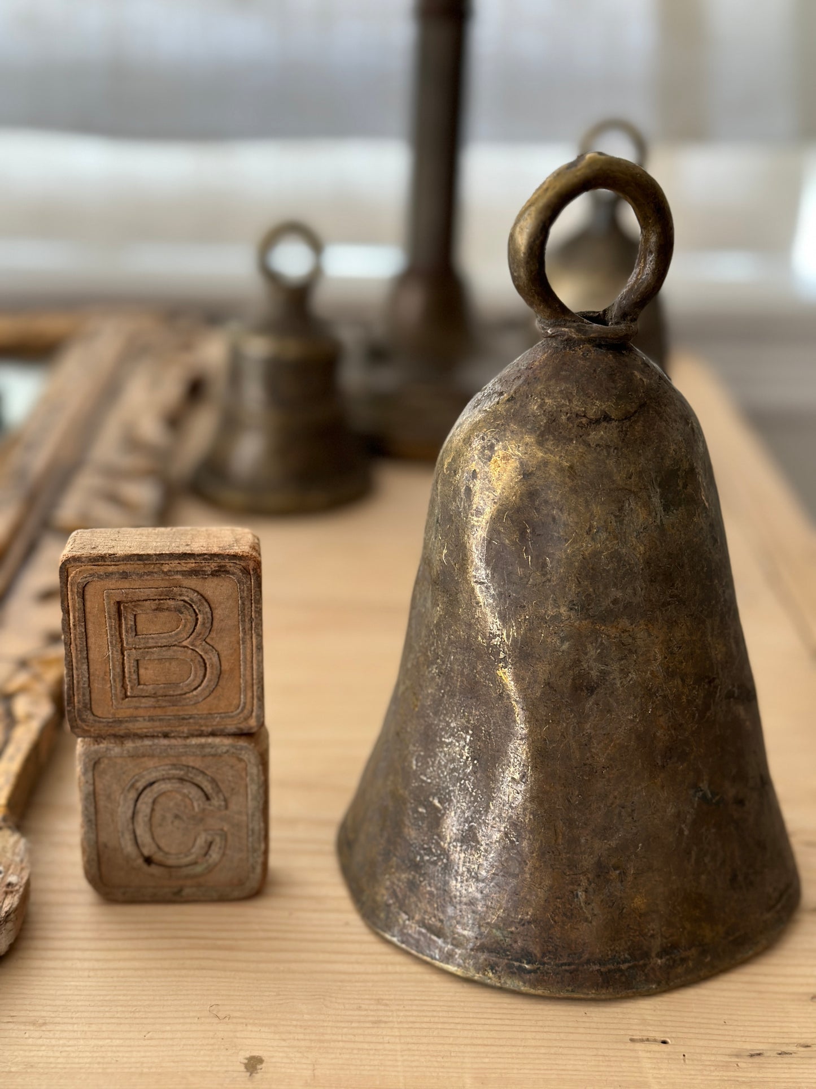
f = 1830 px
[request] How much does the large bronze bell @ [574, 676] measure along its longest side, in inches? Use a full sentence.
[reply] In real life, the large bronze bell @ [574, 676] is about 5.9 inches long.
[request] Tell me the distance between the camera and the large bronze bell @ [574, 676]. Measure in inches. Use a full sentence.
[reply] The estimated depth of the large bronze bell @ [574, 676] from the camera is 12.6 inches.
